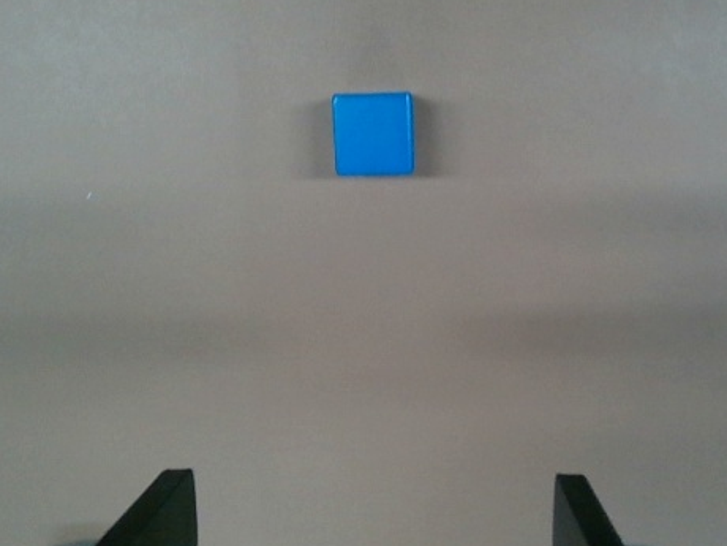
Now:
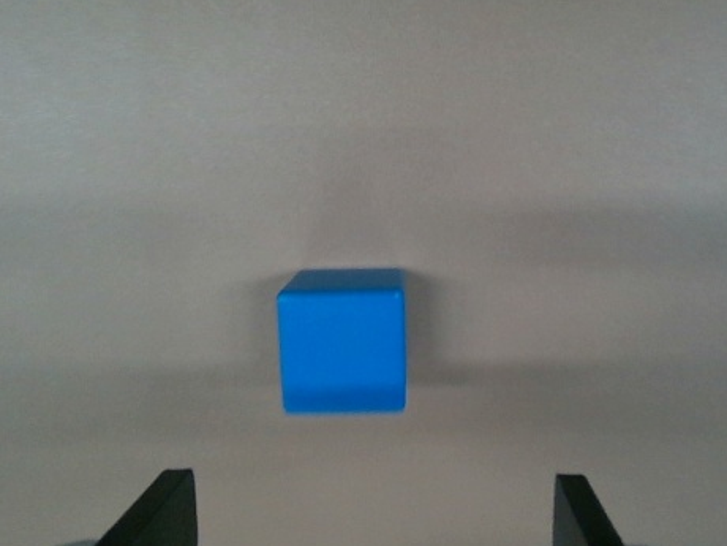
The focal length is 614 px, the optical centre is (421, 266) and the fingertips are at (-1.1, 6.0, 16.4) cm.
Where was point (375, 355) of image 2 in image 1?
[394, 135]
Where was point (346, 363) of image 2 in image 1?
[376, 140]
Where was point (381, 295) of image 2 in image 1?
[397, 97]
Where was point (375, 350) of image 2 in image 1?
[394, 132]
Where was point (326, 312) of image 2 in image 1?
[363, 107]
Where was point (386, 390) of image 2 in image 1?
[400, 158]
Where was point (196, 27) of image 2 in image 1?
out of view
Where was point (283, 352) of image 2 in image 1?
[336, 133]
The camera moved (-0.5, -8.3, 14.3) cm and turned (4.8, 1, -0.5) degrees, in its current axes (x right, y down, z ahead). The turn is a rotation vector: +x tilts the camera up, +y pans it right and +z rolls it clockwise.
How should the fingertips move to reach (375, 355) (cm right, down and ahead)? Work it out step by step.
Match in image 1: (394, 135)
Lens distortion: small
With the camera's turn undone = (394, 135) rotated by (-4.8, -1, 0.5) degrees = (385, 188)
Disparity in y = 188 − 355 = -167 px
Pixels from centre = 188 − 266 = -78 px
Depth = (focal length × move down − pixels from centre × move ahead) / disparity = (614 × (-8.3) − (-78) × 14.3) / (-167) = (-5096.2 − (-1115.4)) / (-167) = -3980.8 / (-167) = 23.8 cm
Right of the camera = (x − centre x) × depth / focal length = (375 − 421) × 23.8 / 614 = -1.8 cm
Down from the camera = (y − centre y) × depth / focal length = (355 − 266) × 23.8 / 614 = 3.4 cm
From the fingertips = (right, down, depth) − fingertips = (-1.8, 3.4, 23.8) − (-1.1, 6.0, 16.4) = (-0.7, -2.6, 7.4) cm
Is that point where the fingertips would close? no
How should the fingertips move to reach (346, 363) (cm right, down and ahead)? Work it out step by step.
Match in image 1: (376, 140)
Lens distortion: small
With the camera's turn undone = (376, 140) rotated by (-4.8, -1, 0.5) degrees = (367, 192)
Disparity in y = 192 − 363 = -171 px
Pixels from centre = 192 − 266 = -74 px
Depth = (focal length × move down − pixels from centre × move ahead) / disparity = (614 × (-8.3) − (-74) × 14.3) / (-171) = (-5096.2 − (-1058.2)) / (-171) = -4038 / (-171) = 23.6 cm
Right of the camera = (x − centre x) × depth / focal length = (346 − 421) × 23.6 / 614 = -2.9 cm
Down from the camera = (y − centre y) × depth / focal length = (363 − 266) × 23.6 / 614 = 3.7 cm
From the fingertips = (right, down, depth) − fingertips = (-2.9, 3.7, 23.6) − (-1.1, 6.0, 16.4) = (-1.8, -2.3, 7.2) cm
Is that point where the fingertips would close? no
